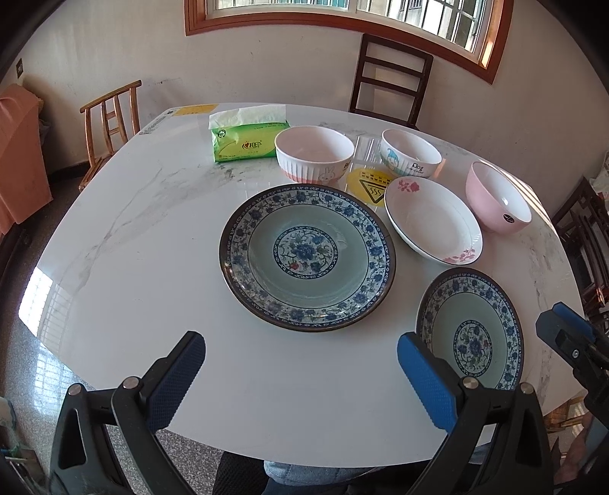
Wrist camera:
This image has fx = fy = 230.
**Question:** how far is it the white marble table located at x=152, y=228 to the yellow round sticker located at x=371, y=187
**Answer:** About 13.3 inches

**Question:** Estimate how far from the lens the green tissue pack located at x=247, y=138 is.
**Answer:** About 12.8 inches

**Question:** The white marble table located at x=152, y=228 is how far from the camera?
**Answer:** About 11.0 inches

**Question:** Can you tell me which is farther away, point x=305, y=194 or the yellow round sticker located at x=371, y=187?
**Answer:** The yellow round sticker located at x=371, y=187

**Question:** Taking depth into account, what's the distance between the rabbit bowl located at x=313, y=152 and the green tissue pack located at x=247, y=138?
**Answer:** About 4.3 inches

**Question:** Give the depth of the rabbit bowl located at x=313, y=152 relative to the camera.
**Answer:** About 13.6 inches

